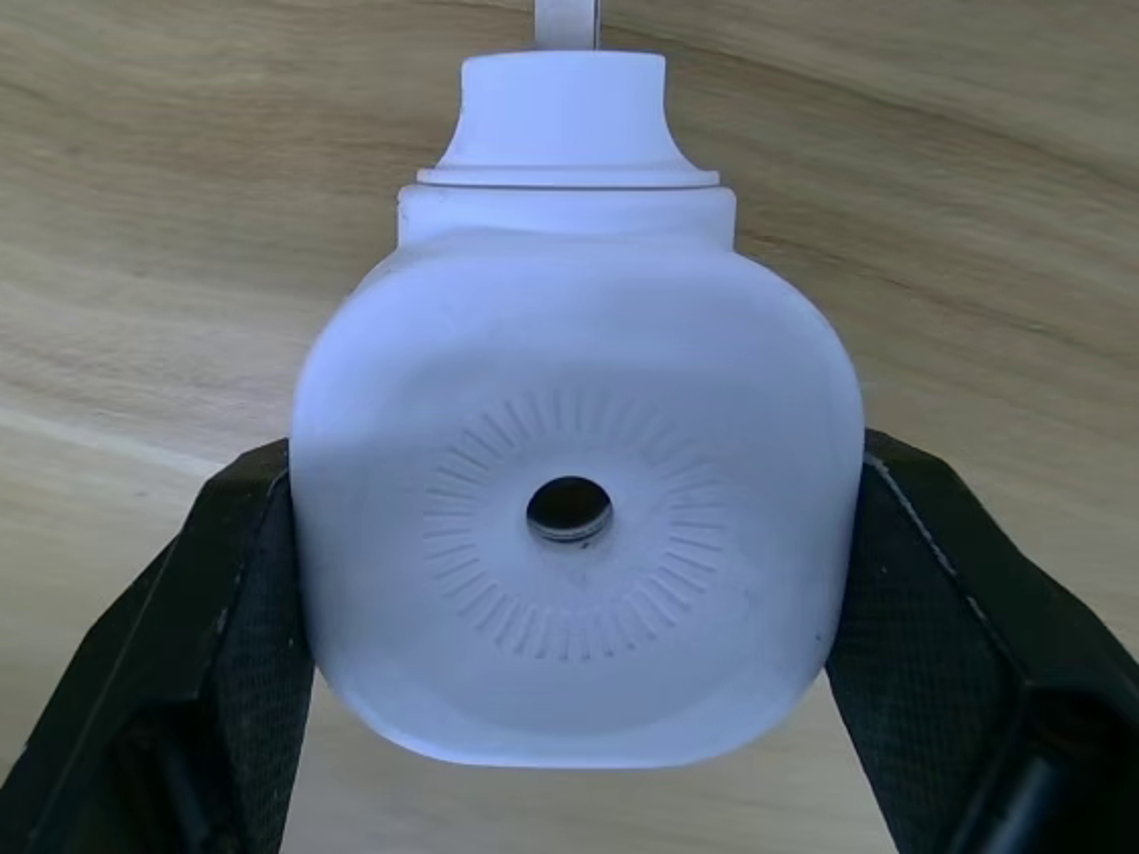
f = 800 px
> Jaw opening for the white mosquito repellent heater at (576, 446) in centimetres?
The white mosquito repellent heater at (576, 446): about 5.0 centimeters.
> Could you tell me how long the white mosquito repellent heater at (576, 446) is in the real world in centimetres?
It's about 7.3 centimeters long.
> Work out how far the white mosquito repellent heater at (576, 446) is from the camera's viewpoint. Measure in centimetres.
It's about 7.8 centimeters away.
